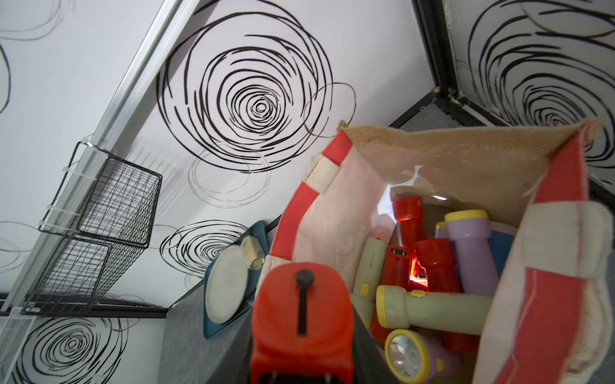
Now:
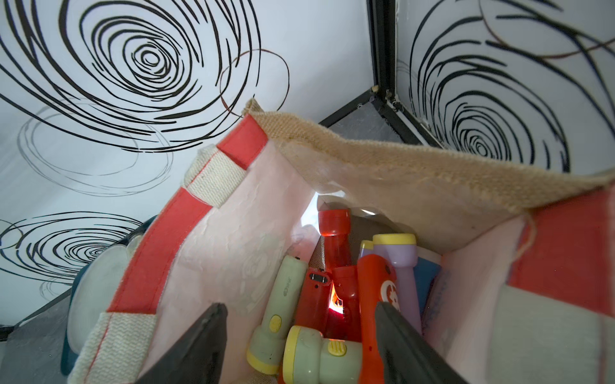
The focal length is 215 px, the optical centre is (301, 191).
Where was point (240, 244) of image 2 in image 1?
[334, 224]
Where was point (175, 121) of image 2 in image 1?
[273, 147]
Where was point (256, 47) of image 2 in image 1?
[329, 82]
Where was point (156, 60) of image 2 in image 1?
[264, 108]
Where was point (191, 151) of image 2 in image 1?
[283, 167]
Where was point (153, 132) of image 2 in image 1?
[259, 157]
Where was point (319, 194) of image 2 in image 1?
[391, 186]
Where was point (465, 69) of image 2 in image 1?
[523, 57]
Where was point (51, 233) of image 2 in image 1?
[195, 237]
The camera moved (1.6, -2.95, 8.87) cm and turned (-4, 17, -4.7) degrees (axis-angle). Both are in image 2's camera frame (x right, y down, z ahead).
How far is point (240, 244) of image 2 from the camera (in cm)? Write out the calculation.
Match in image 1: (334, 224)
Lens distortion: small
With the camera's turn undone = (334, 224) rotated by (4, -17, 4.7) degrees = (268, 209)
Parallax in y = 209 - 244 = -35 px
Pixels from centre = 209 - 191 = 18 px
Depth = (focal length × move down - pixels from centre × move ahead) / parallax = (215 × (-2.95) - 18 × 8.87) / (-35) = (-634.25 - 159.66) / (-35) = -793.91 / (-35) = 22.7 cm
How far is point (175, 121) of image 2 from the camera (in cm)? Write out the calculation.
Match in image 1: (273, 147)
Lens distortion: small
With the camera's turn undone = (273, 147) rotated by (4, -17, 4.7) degrees = (207, 121)
Parallax in x = 207 - 175 = 32 px
Pixels from centre = 207 - 301 = -94 px
Depth = (focal length × move right - pixels from centre × move ahead) / parallax = (215 × 1.6 - (-94) × 8.87) / 32 = (344 - (-833.78)) / 32 = 1177.78 / 32 = 36.8 cm
